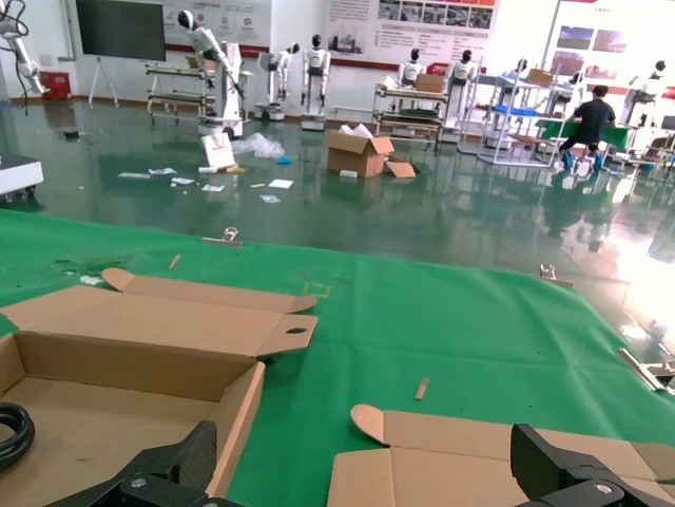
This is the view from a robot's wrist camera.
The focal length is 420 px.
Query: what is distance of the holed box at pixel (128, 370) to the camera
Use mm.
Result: 400 millimeters.
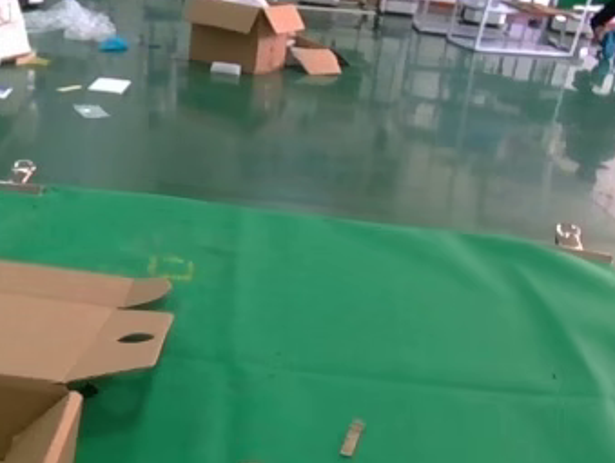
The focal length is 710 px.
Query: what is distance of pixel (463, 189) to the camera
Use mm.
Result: 3293 millimeters.
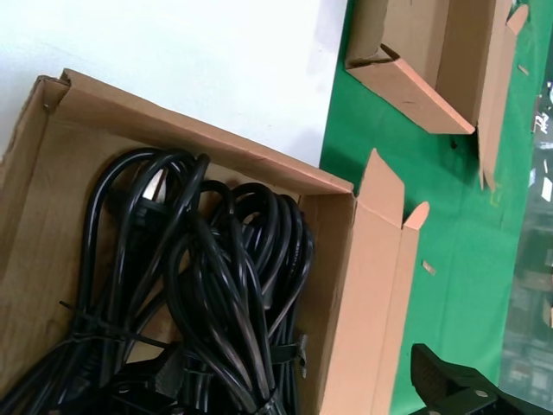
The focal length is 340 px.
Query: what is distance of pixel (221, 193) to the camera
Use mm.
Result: 208 millimeters.
